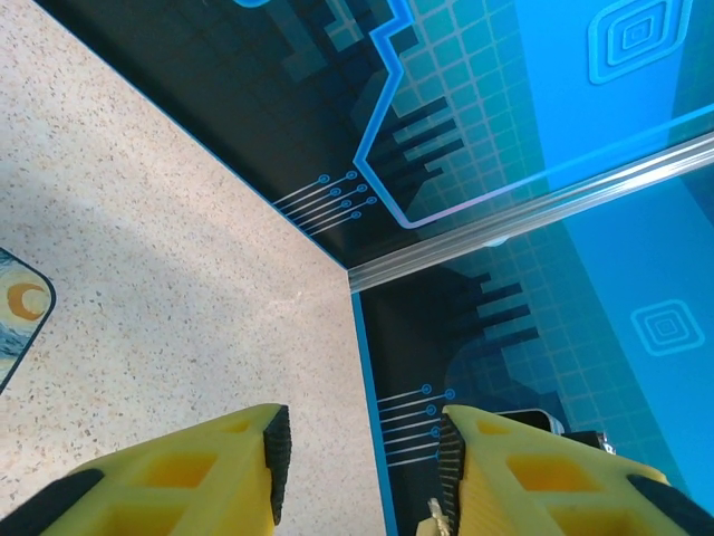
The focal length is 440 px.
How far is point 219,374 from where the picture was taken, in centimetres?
Its depth is about 43.7 cm.

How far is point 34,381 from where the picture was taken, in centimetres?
Its depth is about 27.9 cm.

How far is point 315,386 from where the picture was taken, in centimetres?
Its depth is about 60.2 cm.

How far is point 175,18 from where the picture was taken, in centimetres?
Its depth is about 44.1 cm.

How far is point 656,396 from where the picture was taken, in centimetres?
Its depth is about 61.4 cm.

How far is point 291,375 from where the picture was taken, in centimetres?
Its depth is about 55.8 cm.

